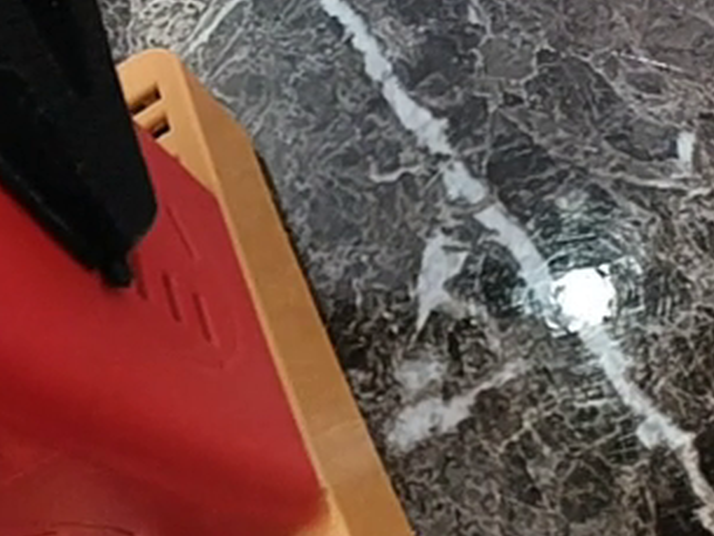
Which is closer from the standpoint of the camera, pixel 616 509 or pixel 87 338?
pixel 87 338

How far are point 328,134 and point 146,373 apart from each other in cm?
11.3

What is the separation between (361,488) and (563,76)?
101 mm

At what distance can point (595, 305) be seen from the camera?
14.1 cm

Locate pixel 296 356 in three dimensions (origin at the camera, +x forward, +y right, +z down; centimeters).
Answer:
(12.0, -0.9, 1.3)

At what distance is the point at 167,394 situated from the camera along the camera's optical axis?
76 millimetres

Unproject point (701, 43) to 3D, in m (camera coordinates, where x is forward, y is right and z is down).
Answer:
(0.160, 0.076, -0.048)

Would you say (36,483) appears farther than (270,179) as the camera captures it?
No

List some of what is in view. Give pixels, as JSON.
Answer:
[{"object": "strip", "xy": [291, 338]}]

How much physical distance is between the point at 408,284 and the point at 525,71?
2.21 inches

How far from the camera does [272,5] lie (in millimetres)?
208

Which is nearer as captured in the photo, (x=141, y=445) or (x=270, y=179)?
(x=141, y=445)

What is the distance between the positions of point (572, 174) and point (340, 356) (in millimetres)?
58

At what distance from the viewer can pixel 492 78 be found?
17.3 centimetres

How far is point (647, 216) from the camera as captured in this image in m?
0.146

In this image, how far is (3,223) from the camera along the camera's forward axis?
6.4 cm

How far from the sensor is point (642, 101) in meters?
0.158

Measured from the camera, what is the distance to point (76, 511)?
7.5 centimetres
